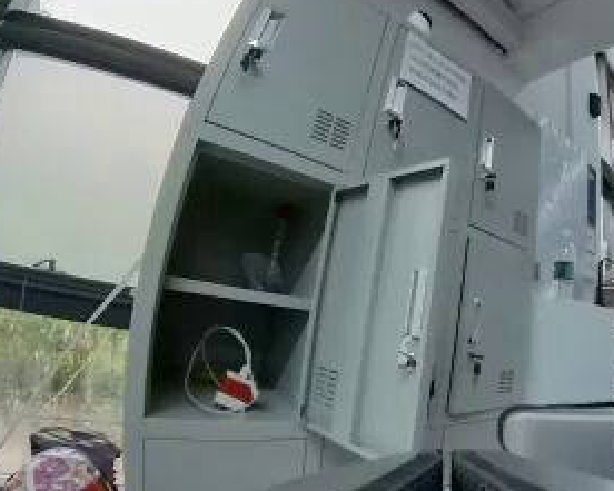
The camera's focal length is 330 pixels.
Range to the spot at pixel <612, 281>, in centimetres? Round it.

181 cm

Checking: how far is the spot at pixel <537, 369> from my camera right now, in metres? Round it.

0.73 m

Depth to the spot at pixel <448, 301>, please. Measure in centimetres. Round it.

67 cm

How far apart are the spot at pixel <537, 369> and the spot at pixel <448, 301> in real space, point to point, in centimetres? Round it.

40 cm

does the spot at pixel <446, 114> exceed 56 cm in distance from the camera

yes

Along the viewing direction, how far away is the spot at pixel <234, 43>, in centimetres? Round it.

58 cm

